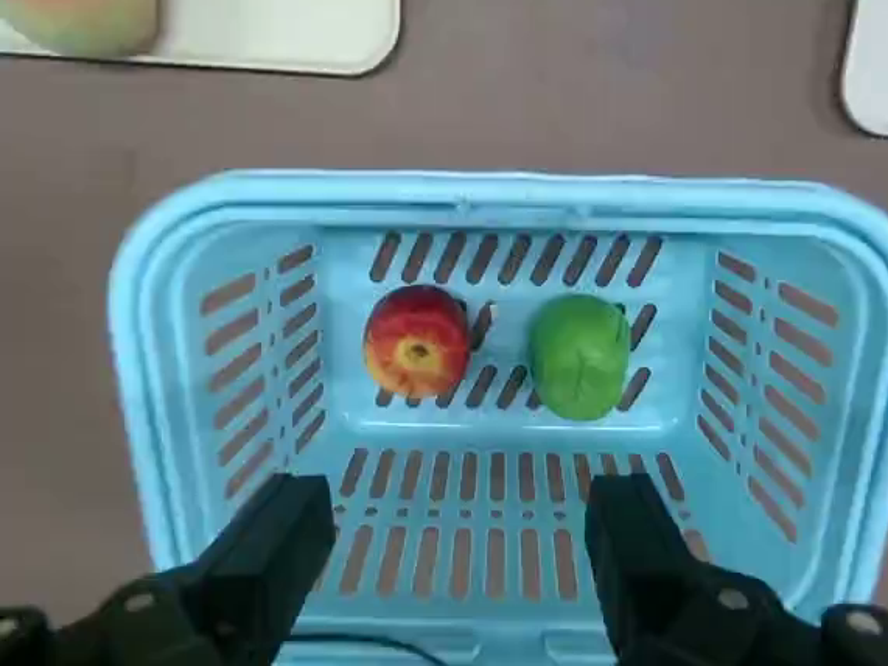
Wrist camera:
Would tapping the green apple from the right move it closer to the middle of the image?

yes

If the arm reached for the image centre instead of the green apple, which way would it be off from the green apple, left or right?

left

